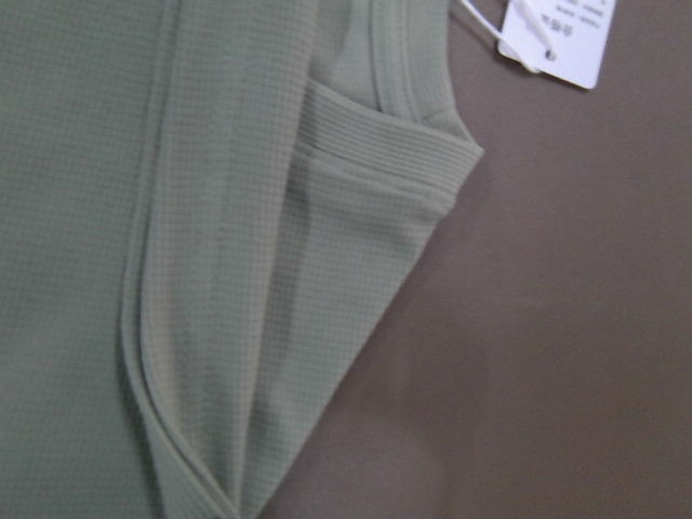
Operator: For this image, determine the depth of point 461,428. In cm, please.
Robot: It's about 17.4 cm away.
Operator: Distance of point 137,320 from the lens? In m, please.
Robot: About 0.146 m from the camera.
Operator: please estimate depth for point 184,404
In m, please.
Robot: About 0.144 m from the camera.
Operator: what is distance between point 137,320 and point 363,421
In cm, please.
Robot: 7.9 cm or so.
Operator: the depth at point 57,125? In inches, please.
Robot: That's 5.7 in.
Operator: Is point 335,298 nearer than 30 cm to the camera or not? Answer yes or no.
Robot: yes
